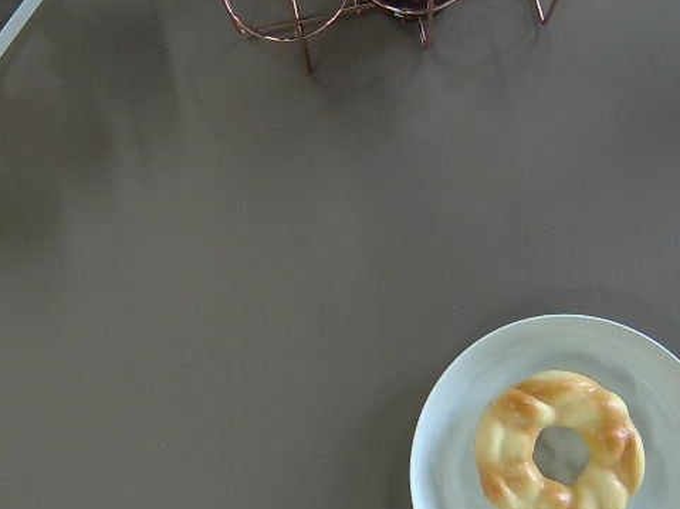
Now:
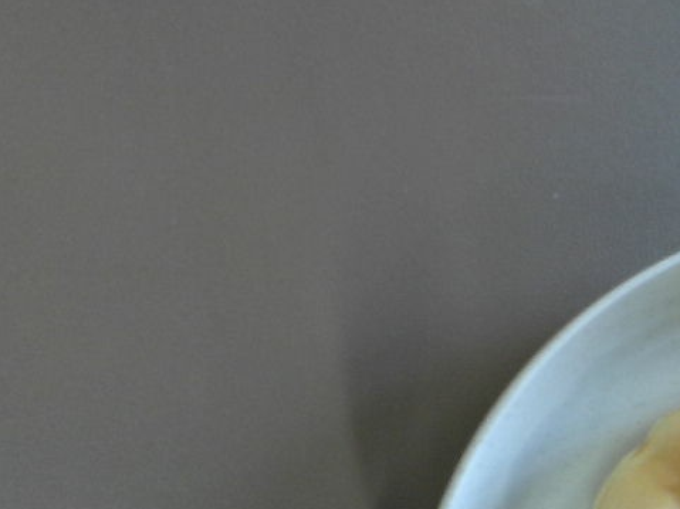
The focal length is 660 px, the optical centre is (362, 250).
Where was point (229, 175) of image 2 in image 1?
[332, 317]
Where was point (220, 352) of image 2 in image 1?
[335, 383]
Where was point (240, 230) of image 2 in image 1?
[338, 337]
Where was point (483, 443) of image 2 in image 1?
[431, 407]
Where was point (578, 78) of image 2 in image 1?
[460, 267]
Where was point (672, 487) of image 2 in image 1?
[498, 416]
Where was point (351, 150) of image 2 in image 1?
[376, 304]
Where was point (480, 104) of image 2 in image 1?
[423, 281]
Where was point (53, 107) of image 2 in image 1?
[269, 299]
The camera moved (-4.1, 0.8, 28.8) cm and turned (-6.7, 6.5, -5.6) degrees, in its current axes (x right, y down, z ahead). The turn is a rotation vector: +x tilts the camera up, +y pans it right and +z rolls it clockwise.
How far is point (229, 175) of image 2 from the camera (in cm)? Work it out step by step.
Match in image 1: (332, 317)
Lens distortion: small
Without the rotation = (332, 317) rotated by (6.7, -6.5, 5.6) degrees = (254, 233)
Parallax in y = 233 - 175 = 58 px
Pixels from centre = 233 - 250 = -17 px
Depth = (focal length * move down - pixels from centre * move ahead) / parallax = (660 * 0.8 - (-17) * 28.8) / 58 = (528 - (-489.6)) / 58 = 1017.6 / 58 = 17.5 cm
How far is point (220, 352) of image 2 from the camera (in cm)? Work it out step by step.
Match in image 1: (335, 383)
Lens distortion: small
Without the rotation = (335, 383) rotated by (6.7, -6.5, 5.6) degrees = (251, 298)
Parallax in y = 298 - 352 = -54 px
Pixels from centre = 298 - 250 = 48 px
Depth = (focal length * move down - pixels from centre * move ahead) / parallax = (660 * 0.8 - 48 * 28.8) / (-54) = (528 - 1382.4) / (-54) = -854.4 / (-54) = 15.8 cm
